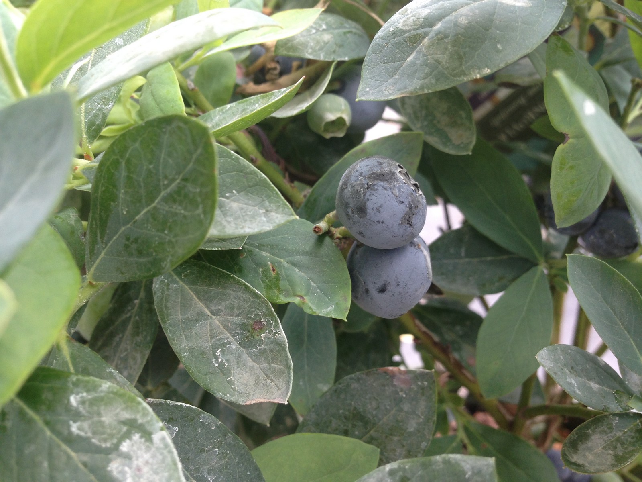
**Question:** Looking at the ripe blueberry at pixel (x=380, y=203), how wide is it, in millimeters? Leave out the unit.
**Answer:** 16

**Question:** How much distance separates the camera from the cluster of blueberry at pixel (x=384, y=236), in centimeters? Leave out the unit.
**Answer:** 11.9

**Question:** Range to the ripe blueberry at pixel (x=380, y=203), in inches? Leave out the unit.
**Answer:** 4.6

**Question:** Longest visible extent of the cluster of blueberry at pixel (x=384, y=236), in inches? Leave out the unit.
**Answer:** 1.1

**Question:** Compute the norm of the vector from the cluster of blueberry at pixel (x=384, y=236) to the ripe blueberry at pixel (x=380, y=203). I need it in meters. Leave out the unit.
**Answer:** 0.006

